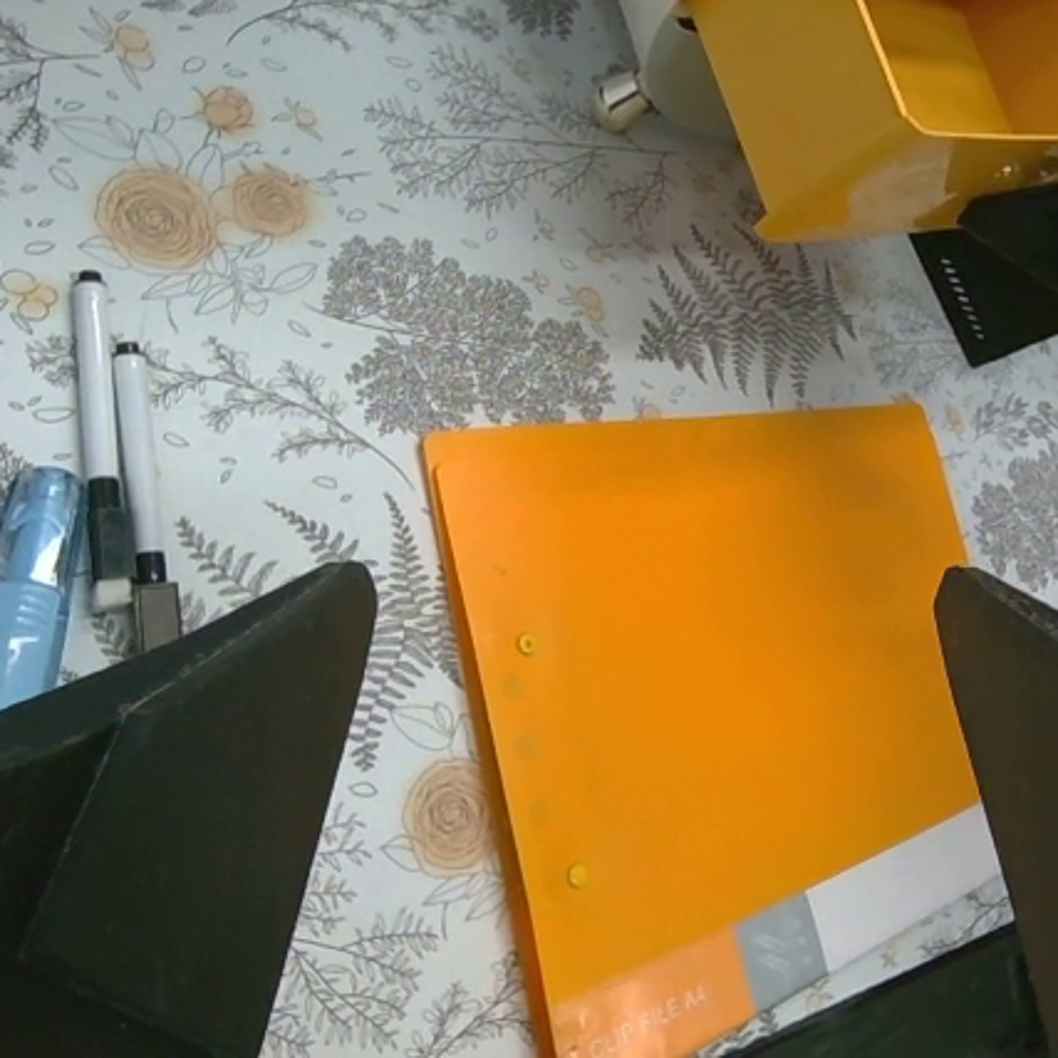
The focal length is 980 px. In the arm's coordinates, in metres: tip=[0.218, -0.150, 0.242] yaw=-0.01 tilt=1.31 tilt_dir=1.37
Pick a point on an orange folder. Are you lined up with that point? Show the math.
Orange folder: at (695, 600)
Spot straight below the gripper: (256, 720)
Error right in the picture ≈ 0.175 m
Error up in the picture ≈ 0.066 m
Picture right, in the arm's axes = (cos(yaw), sin(yaw)) = (cos(-0.01), sin(-0.01)) = (1.000, -0.010)
Picture up, in the arm's axes = (-sin(yaw), cos(yaw)) = (0.010, 1.000)
Move = error right × picture right + error up × picture up = 0.175 × (1.000, -0.010) + 0.066 × (0.010, 1.000) = (0.176, 0.064) m
Goal = tip + move = (0.218, -0.150) + (0.176, 0.064) = (0.394, -0.086) m
Distance to move = √(0.176² + 0.064²) = 0.187 m
Lined up (within 0.02 m)? 0.187 ≥ 0.02, so no
